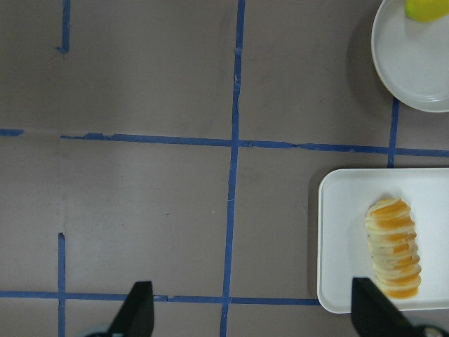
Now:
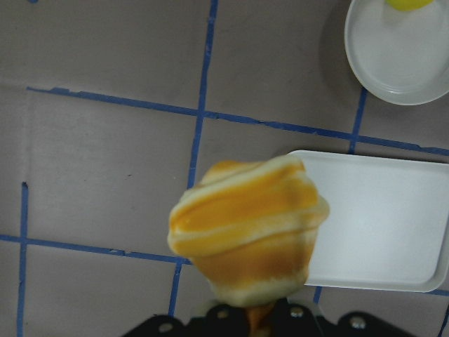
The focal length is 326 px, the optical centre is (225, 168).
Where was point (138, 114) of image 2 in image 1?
[172, 150]
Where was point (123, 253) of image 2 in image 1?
[166, 299]
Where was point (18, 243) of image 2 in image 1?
[56, 300]
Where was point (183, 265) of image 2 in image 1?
[230, 304]
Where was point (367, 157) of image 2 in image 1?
[410, 169]
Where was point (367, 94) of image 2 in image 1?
[400, 105]
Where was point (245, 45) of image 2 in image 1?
[272, 72]
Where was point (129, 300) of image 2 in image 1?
out of view
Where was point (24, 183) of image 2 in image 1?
[60, 234]
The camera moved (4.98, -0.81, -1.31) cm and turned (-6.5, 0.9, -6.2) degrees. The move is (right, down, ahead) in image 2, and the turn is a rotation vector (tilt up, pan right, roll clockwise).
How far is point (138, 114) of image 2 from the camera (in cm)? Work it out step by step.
Same point in image 1: (172, 150)
Lens distortion: small
With the camera's turn undone = (172, 150) rotated by (6.5, -0.9, 6.2) degrees = (170, 106)
Shift in x = 170 - 138 = 32 px
Pixels from centre = 170 - 225 = -55 px
Depth = (focal length · move right - pixels from centre · move ahead) / shift = (326 · 4.98 - (-55) · (-1.31)) / 32 = (1623.48 - 72.05) / 32 = 1551.43 / 32 = 48.5 cm
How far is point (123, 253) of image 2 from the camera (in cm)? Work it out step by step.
Same point in image 1: (166, 299)
Lens distortion: small
With the camera's turn undone = (166, 299) rotated by (6.5, -0.9, 6.2) degrees = (152, 251)
Shift in x = 152 - 123 = 29 px
Pixels from centre = 152 - 225 = -73 px
Depth = (focal length · move right - pixels from centre · move ahead) / shift = (326 · 4.98 - (-73) · (-1.31)) / 29 = (1623.48 - 95.63) / 29 = 1527.85 / 29 = 52.7 cm
